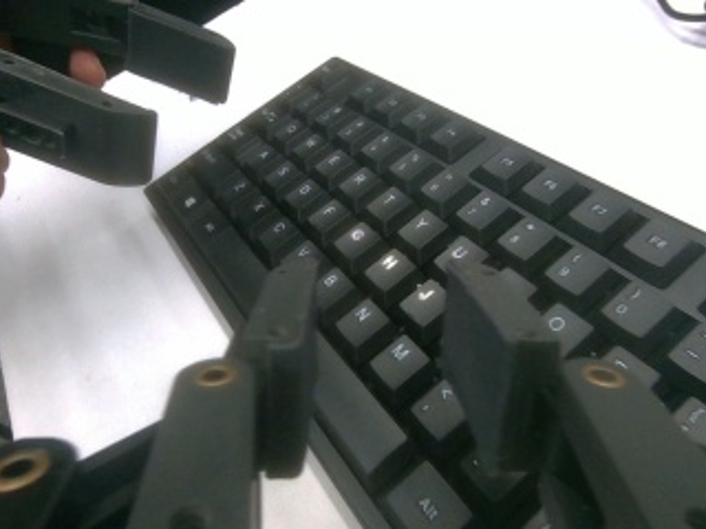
**Say how far the spot at pixel (704, 199) is from the keys at pixel (424, 305). Use millimetres. Reply in plain English.**
Taking depth into account, the spot at pixel (704, 199) and the keys at pixel (424, 305) are 111 mm apart.

**Pick the nearer of the keys at pixel (424, 305) and the spot at pixel (142, 402). Reply in plain English.**
Weighing the keys at pixel (424, 305) against the spot at pixel (142, 402) for camera distance, the nearer is the keys at pixel (424, 305).

**closer to camera: the spot at pixel (616, 463) or the spot at pixel (358, 184)? Reply in plain English.**
Of the spot at pixel (616, 463) and the spot at pixel (358, 184), nearest the camera position is the spot at pixel (616, 463).

**How far is the spot at pixel (186, 212) from me, looking through this camera? Use millimetres. Reply in plain English.**
The camera depth at the spot at pixel (186, 212) is 215 mm.

**Identify whichever of the spot at pixel (704, 199) and the spot at pixel (638, 292) lies farther from the camera. Reply in plain English.**
In this photo, of the spot at pixel (704, 199) and the spot at pixel (638, 292), the more distant one is the spot at pixel (704, 199).

**Find the depth of the spot at pixel (601, 206). Use millimetres. Reply in plain English.**
The spot at pixel (601, 206) is at a depth of 154 mm.

**For the log: distance between the spot at pixel (601, 206) and the spot at pixel (358, 184)? Use millimetres. Reply in plain English.**
The vector from the spot at pixel (601, 206) to the spot at pixel (358, 184) has a length of 87 mm.

